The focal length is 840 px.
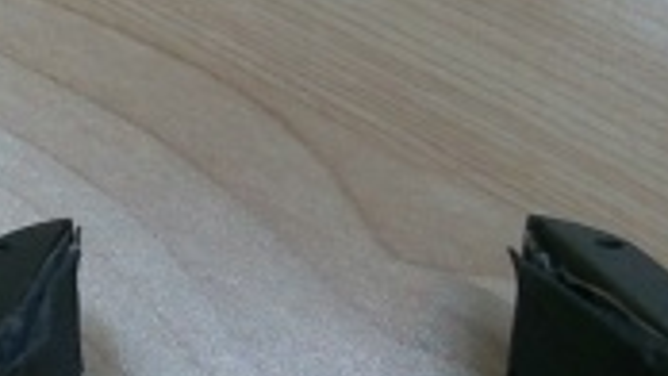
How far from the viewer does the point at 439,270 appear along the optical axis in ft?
0.39

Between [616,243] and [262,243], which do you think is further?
[262,243]

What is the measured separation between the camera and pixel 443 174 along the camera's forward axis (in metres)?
0.13

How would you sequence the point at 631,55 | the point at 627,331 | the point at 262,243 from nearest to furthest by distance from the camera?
the point at 627,331 → the point at 262,243 → the point at 631,55

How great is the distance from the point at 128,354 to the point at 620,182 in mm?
75

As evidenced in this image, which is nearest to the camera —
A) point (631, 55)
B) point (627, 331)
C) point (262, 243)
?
point (627, 331)

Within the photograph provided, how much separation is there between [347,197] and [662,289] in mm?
51

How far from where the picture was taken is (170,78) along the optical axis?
12.9 centimetres

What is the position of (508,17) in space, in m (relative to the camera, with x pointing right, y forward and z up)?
(0.028, 0.141, 0.027)

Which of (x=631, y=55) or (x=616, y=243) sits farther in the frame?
(x=631, y=55)

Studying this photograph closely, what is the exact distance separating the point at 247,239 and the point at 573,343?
0.05m

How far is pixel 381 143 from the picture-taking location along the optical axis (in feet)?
0.42

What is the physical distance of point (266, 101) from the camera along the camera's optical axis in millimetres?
129

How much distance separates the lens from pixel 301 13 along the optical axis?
13.8cm

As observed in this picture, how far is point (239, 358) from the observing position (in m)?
0.11

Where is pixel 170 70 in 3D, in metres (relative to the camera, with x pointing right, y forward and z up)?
(-0.026, 0.130, 0.018)

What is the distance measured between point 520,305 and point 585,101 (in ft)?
0.17

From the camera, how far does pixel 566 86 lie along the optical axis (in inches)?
5.34

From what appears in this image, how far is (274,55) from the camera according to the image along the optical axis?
0.13 meters

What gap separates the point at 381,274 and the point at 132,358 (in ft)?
0.12

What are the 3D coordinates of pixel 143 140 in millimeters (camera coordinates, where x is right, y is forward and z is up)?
(-29, 123, 7)

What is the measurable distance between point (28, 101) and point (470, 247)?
0.07 m
